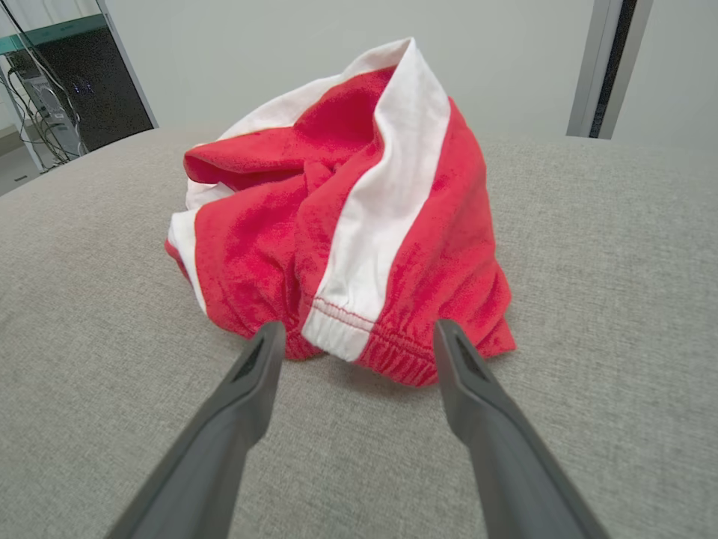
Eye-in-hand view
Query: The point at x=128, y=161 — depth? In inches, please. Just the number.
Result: 16.8
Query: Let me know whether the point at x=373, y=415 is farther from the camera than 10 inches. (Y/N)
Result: N
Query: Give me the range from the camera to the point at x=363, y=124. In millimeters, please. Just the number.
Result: 169
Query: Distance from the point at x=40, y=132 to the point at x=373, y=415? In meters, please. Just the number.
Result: 1.717
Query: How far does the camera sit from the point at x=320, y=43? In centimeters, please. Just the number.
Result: 59.6
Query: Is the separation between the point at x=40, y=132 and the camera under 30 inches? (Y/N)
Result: N
